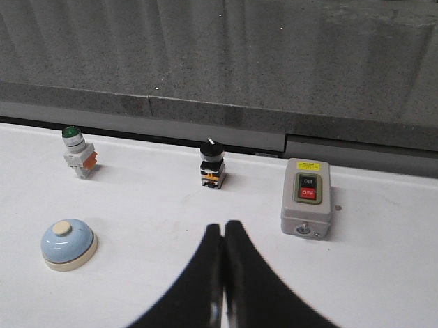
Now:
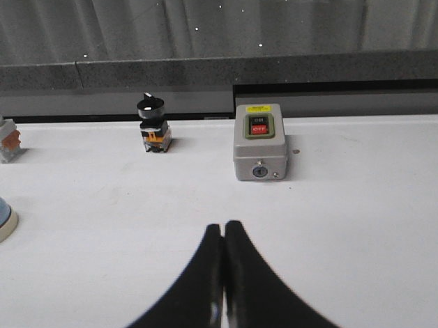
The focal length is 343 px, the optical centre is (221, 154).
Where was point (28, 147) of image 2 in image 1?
[101, 164]
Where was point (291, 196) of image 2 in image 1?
[328, 258]
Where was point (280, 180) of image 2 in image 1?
[320, 239]
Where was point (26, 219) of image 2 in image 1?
[104, 242]
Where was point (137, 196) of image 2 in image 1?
[193, 233]
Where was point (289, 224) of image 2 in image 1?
[324, 288]
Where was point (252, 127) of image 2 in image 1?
[301, 189]
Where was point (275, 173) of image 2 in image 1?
[317, 234]
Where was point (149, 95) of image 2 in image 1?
[212, 142]
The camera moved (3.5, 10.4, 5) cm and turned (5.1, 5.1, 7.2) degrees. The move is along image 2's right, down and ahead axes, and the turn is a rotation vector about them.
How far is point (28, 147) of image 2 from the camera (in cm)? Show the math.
In image 1: (101, 164)
Lens distortion: small
With the camera's turn undone = (101, 164) rotated by (-5.1, -5.1, -7.2) degrees = (69, 213)
Shift in y = 213 - 147 = 66 px
Pixels from centre = 213 - 154 = 59 px
Depth = (focal length * move down - pixels from centre * move ahead) / shift = (343 * 10.4 - 59 * 5) / 66 = (3567.2 - 295) / 66 = 3272.2 / 66 = 49.6 cm
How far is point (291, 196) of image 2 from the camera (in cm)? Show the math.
In image 1: (328, 258)
Lens distortion: small
With the camera's turn undone = (328, 258) rotated by (-5.1, -5.1, -7.2) degrees = (312, 277)
Shift in y = 277 - 196 = 81 px
Pixels from centre = 277 - 154 = 123 px
Depth = (focal length * move down - pixels from centre * move ahead) / shift = (343 * 10.4 - 123 * 5) / 81 = (3567.2 - 615) / 81 = 2952.2 / 81 = 36.4 cm
